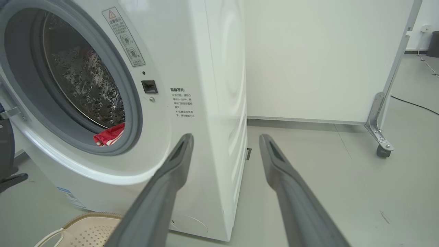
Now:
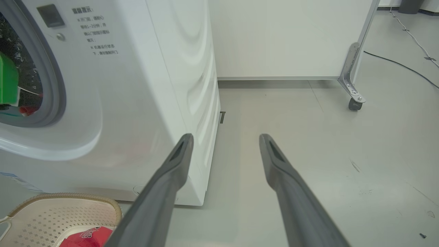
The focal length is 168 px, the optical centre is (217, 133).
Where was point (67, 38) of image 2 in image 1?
[156, 100]
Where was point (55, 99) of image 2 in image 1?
[131, 138]
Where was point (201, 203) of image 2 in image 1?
[228, 239]
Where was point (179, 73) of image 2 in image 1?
[226, 123]
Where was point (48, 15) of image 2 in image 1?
[147, 85]
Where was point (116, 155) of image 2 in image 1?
hidden
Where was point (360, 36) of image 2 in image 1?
[385, 86]
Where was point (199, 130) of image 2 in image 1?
[233, 167]
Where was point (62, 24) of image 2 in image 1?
[156, 92]
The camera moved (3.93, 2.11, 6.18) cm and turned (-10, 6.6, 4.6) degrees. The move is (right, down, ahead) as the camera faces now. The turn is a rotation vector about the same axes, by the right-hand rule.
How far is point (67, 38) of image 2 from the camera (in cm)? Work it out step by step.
In image 1: (156, 100)
Lens distortion: too large to triangulate
Estimated depth ~ 19.2 cm
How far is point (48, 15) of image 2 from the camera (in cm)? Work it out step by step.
In image 1: (147, 85)
Lens distortion: too large to triangulate
Estimated depth ~ 17.6 cm
